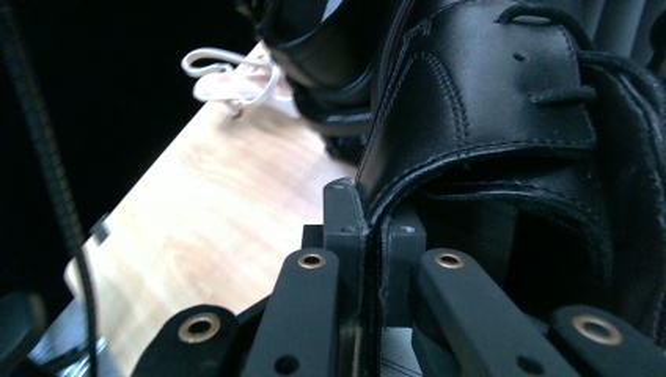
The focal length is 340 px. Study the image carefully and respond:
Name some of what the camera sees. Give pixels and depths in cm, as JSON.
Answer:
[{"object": "black shoe", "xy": [504, 118], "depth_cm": 8.5}]

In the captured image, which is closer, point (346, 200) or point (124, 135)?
point (346, 200)

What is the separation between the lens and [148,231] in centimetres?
47.1

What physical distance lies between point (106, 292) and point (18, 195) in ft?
2.02

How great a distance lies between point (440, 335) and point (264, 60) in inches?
18.03

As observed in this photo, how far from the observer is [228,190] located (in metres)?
0.45

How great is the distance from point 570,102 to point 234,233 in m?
0.38

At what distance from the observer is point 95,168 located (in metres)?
0.92

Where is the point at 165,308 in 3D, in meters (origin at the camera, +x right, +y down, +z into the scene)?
(-0.194, 0.141, 0.396)

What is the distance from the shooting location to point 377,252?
84mm

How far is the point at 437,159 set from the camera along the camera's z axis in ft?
0.27

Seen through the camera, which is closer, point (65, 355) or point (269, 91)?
point (269, 91)

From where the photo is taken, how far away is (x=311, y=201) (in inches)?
15.37

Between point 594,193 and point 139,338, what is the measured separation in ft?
1.49

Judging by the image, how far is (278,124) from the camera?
1.558 feet

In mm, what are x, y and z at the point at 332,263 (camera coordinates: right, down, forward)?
(0, 16, 72)

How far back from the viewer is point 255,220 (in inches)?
16.09

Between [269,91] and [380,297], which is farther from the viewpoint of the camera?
[269,91]
